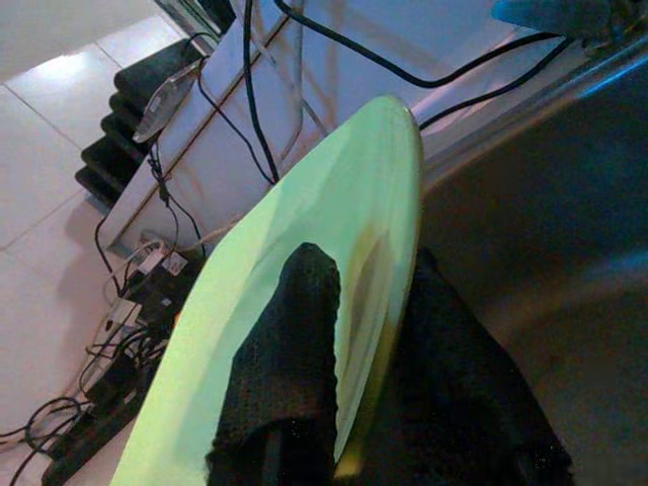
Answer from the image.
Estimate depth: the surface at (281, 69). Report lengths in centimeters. The camera is 45.3 cm from the surface at (281, 69).
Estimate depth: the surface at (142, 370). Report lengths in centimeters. The camera is 59.1 cm from the surface at (142, 370).
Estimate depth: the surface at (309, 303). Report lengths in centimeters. The camera is 7.2 cm from the surface at (309, 303).
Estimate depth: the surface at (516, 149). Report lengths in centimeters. The camera is 33.9 cm from the surface at (516, 149).
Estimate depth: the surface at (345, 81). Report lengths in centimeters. The camera is 44.5 cm from the surface at (345, 81).
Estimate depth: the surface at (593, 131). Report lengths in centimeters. The camera is 30.7 cm from the surface at (593, 131).
